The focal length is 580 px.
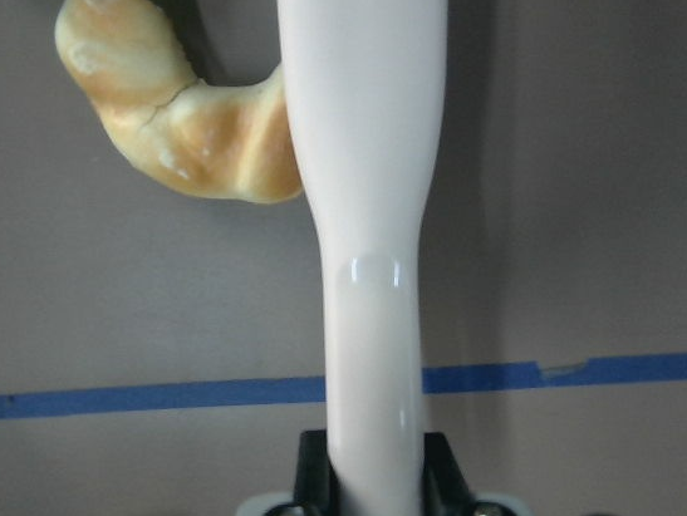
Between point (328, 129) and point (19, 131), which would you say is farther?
point (19, 131)

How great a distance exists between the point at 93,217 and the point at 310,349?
0.294ft

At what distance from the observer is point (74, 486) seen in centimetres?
22.6

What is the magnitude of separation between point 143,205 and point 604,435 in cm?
18.2

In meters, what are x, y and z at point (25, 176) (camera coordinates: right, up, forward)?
(-0.111, 0.029, 0.201)

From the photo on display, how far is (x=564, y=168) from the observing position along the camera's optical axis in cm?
19.1

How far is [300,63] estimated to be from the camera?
141 millimetres

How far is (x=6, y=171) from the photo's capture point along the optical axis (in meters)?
0.201

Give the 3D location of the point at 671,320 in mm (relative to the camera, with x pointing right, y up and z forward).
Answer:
(111, -21, 200)

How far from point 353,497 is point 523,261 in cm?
10.1

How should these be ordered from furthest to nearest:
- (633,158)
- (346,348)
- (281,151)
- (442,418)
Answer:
1. (442,418)
2. (633,158)
3. (281,151)
4. (346,348)

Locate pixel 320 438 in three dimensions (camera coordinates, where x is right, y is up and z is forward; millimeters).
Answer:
(-6, -48, 154)

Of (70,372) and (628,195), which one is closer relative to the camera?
(628,195)

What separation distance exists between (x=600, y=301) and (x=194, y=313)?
141 mm

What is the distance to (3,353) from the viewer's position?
21.6 cm

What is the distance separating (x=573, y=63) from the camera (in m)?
0.184

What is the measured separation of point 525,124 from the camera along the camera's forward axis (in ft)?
0.618

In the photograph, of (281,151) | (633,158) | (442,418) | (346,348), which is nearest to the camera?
(346,348)

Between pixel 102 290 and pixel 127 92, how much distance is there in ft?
0.251

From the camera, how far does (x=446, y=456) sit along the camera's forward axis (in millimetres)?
142

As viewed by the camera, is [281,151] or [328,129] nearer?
[328,129]

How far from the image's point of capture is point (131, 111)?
0.554ft

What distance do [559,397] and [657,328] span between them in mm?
40
